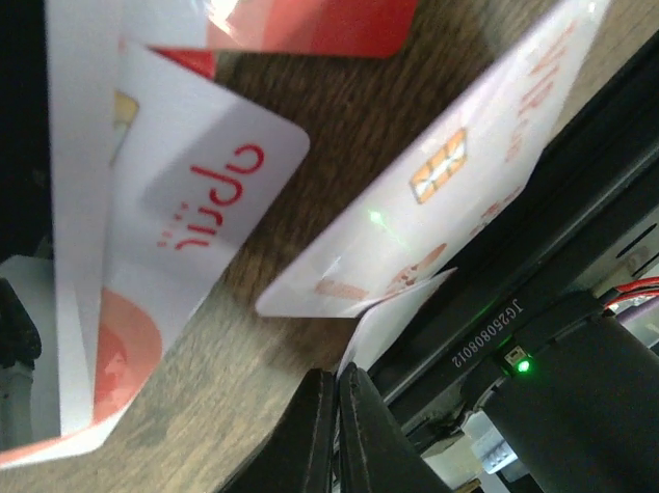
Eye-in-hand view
depth of point (558, 258) ... 0.139 meters
range to point (568, 28) ... 0.063 meters
camera-nearest of point (336, 32) and point (403, 214) ... point (336, 32)
point (46, 446) camera depth ... 0.079 meters
point (383, 110) depth (from camera) ... 0.065 meters
point (398, 432) camera distance ... 0.065 meters
